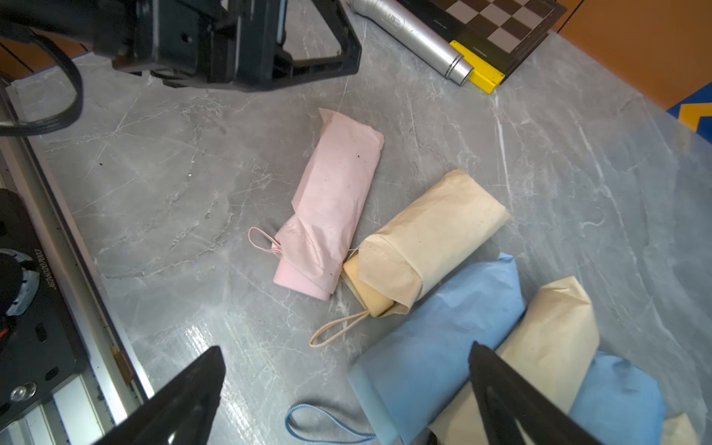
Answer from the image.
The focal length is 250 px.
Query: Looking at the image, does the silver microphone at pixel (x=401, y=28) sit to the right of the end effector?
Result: yes
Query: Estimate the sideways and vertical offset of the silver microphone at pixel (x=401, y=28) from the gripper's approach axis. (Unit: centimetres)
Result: It's 7 cm to the right and 16 cm up in the gripper's frame.
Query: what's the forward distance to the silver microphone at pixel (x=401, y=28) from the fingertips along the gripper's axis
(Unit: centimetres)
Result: That'd be 37 cm.
